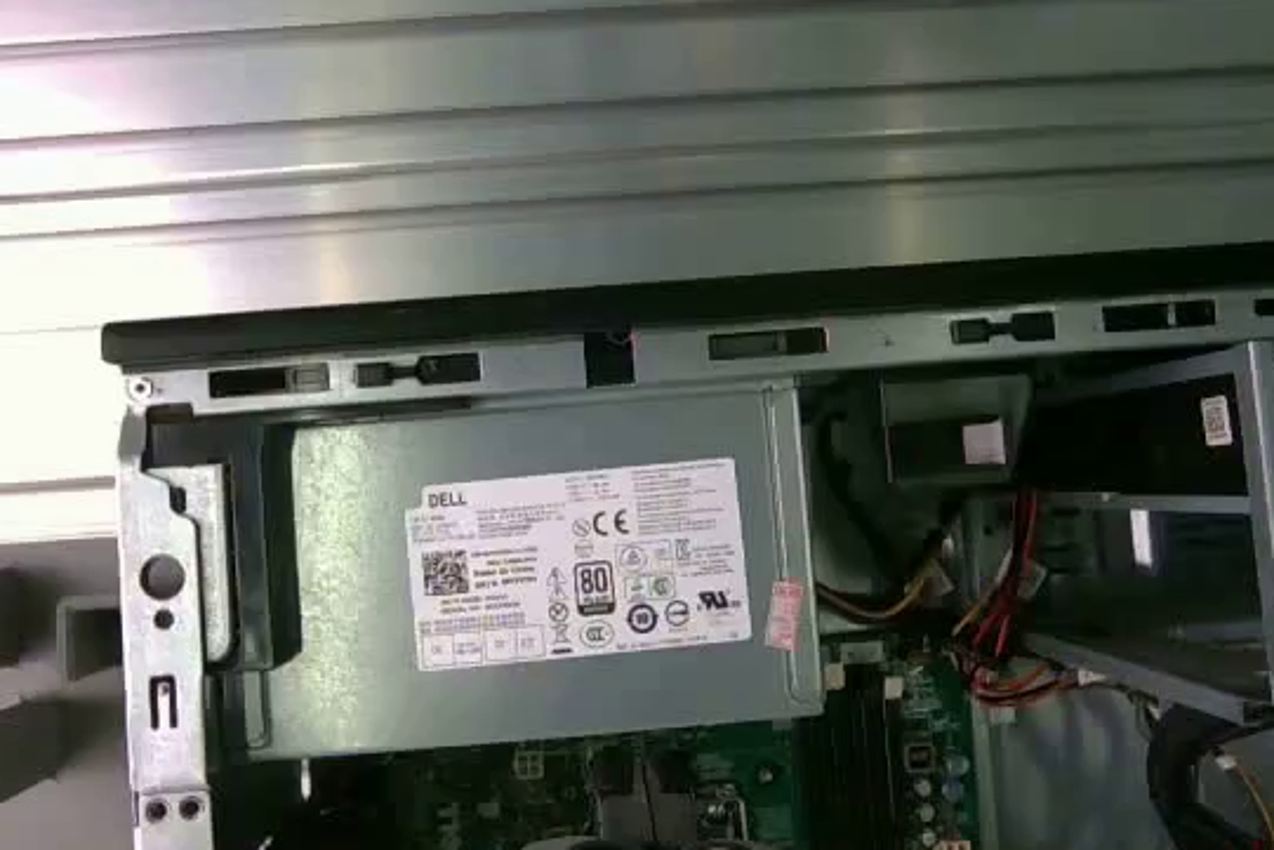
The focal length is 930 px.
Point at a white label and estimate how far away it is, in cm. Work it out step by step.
Location: (592, 561)
Opposite edges: (409, 581), (742, 548)
Apparent span = √((742 - 409)² + (581 - 548)²) = 335 px
Actual span ≈ 7.7 cm
Distance = focal length · actual span / apparent span = 930 · 7.7 / 335 = 21.4 cm
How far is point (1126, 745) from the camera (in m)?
0.367
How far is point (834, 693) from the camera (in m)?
0.348
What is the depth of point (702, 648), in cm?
21.5
